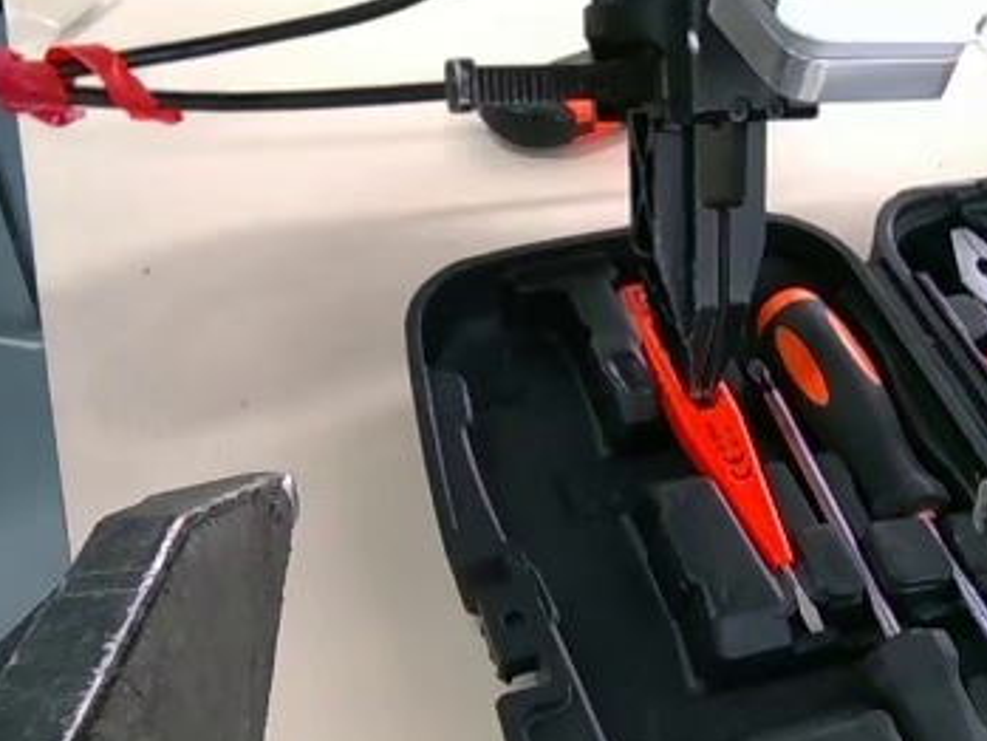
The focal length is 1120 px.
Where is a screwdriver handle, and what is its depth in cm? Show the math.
Location: (841, 400)
Edge pixels: (811, 428), (883, 388)
Size in the image = sqrt((883 - 811)^2 + (428 - 388)^2) = 82 px
Physical size: about 2.2 cm
Distance from the camera = focal length * physical size / size in the image = 1120 * 2.2 / 82 = 30.0 cm
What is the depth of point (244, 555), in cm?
8.8
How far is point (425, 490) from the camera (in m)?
0.287
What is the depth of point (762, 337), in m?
0.319
